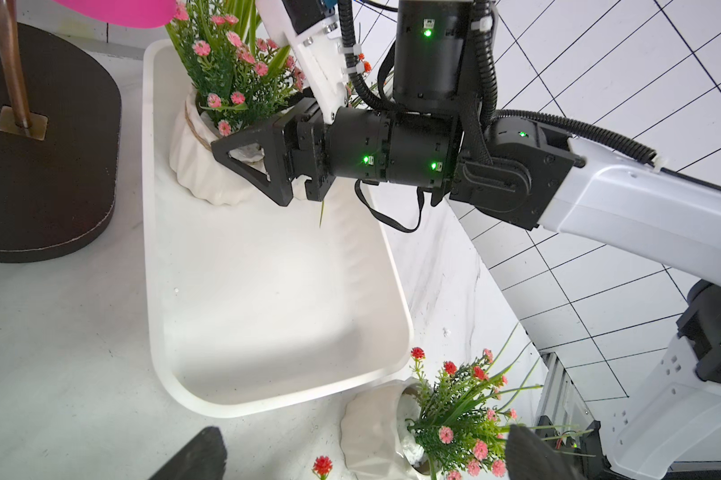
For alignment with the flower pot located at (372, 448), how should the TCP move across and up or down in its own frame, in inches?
Right by 0.6 inches and down by 7.0 inches

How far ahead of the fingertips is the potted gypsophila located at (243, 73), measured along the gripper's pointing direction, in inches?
8.6 inches

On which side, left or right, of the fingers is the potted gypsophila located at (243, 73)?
Left

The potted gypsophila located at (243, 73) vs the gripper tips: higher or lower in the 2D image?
Higher

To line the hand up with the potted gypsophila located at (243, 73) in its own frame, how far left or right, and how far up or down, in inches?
Left by 3.6 inches and up by 4.3 inches

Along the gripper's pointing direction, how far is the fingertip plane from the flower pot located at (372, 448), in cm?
11.7 centimeters

